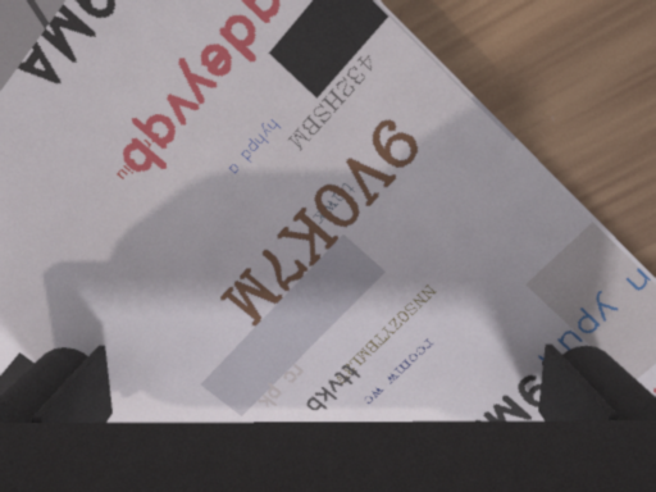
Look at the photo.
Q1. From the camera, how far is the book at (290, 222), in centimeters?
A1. Its depth is about 11.6 centimeters.

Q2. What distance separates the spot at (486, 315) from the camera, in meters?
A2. Approximately 0.122 meters.

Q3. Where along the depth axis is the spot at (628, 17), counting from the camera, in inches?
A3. 5.1 inches from the camera.

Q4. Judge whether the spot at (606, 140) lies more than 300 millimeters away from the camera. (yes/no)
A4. No.

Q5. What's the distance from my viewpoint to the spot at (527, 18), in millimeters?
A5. Roughly 129 millimeters.

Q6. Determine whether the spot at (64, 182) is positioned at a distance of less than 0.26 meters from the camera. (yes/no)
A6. Yes.

